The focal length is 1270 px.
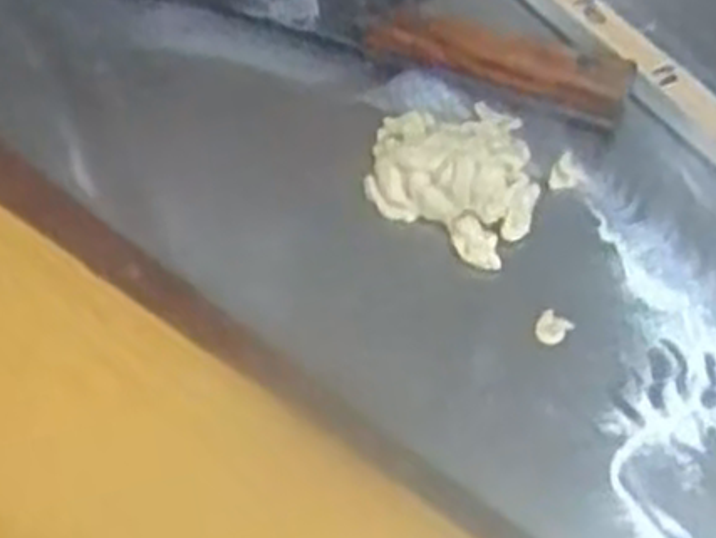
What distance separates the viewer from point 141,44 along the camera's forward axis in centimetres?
60.2

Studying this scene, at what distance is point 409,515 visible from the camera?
19.38 inches

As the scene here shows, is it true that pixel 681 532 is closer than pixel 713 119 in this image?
Yes

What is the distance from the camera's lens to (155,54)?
0.599 m

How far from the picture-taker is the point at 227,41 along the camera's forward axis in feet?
1.979

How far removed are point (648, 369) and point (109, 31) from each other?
29.3cm

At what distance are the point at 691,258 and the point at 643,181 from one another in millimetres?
41

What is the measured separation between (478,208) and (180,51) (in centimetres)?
16.6

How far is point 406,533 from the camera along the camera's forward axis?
48.9 centimetres

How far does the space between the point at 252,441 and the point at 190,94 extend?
17.4 cm

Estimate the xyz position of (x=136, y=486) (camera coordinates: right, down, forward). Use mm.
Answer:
(-89, 87, 500)

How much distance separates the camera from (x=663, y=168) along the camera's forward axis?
0.573 m

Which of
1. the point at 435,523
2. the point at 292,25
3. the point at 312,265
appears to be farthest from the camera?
the point at 292,25

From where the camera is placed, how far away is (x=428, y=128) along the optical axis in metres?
0.560

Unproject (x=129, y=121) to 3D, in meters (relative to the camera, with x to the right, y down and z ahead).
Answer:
(-0.104, -0.068, 0.575)

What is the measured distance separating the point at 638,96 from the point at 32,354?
289mm

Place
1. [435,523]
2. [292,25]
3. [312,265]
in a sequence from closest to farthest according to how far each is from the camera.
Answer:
[435,523] → [312,265] → [292,25]

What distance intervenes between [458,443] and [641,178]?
151mm

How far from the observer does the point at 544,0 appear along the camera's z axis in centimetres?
59.6

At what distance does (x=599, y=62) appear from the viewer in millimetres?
583

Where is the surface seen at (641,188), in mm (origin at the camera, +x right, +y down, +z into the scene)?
(123, -35, 570)

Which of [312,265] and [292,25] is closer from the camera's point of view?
[312,265]
